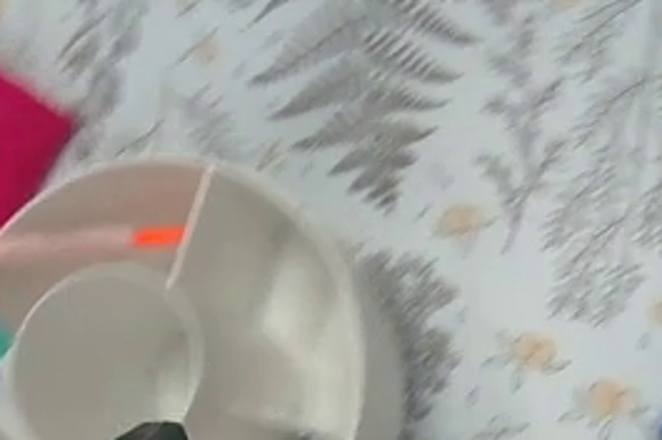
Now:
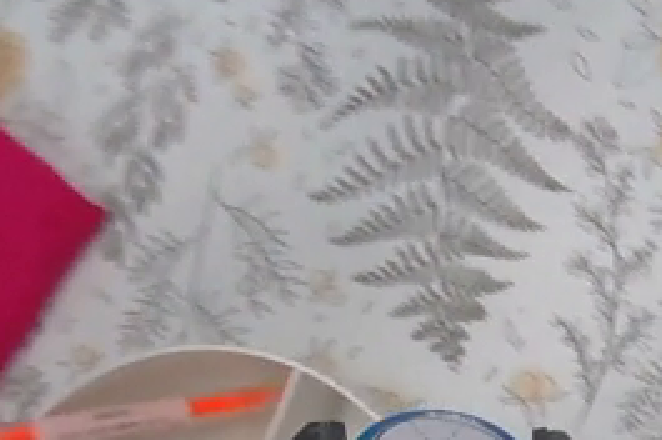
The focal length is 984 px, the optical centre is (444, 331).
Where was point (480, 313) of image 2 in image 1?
[409, 160]
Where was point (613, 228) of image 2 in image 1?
[522, 68]
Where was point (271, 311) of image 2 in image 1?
hidden
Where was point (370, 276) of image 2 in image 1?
[308, 142]
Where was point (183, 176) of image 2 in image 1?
[140, 79]
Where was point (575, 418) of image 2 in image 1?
[506, 242]
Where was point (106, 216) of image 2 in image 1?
[76, 124]
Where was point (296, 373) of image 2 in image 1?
[209, 171]
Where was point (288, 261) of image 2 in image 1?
[234, 139]
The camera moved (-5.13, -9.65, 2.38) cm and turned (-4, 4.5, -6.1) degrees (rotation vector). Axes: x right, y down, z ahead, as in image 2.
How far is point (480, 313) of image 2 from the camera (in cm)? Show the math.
Same point in image 1: (409, 160)
Lens distortion: small
Corrected for the turn = (409, 160) rotated by (4, -4.5, 6.1) degrees = (353, 80)
Parallax in y = 80 - 313 = -233 px
Pixels from centre = 80 - 331 = -251 px
Depth = (focal length * move down - pixels from centre * move ahead) / parallax = (984 * (-9.65) - (-251) * 2.38) / (-233) = (-9495.6 - (-597.38)) / (-233) = -8898.22 / (-233) = 38.2 cm
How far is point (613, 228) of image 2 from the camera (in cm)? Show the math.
Same point in image 1: (522, 68)
Lens distortion: small
Corrected for the turn = (522, 68) rotated by (4, -4.5, 6.1) degrees = (477, 0)
Parallax in y = 0 - 228 = -228 px
Pixels from centre = 0 - 331 = -331 px
Depth = (focal length * move down - pixels from centre * move ahead) / parallax = (984 * (-9.65) - (-331) * 2.38) / (-228) = (-9495.6 - (-787.78)) / (-228) = -8707.82 / (-228) = 38.2 cm
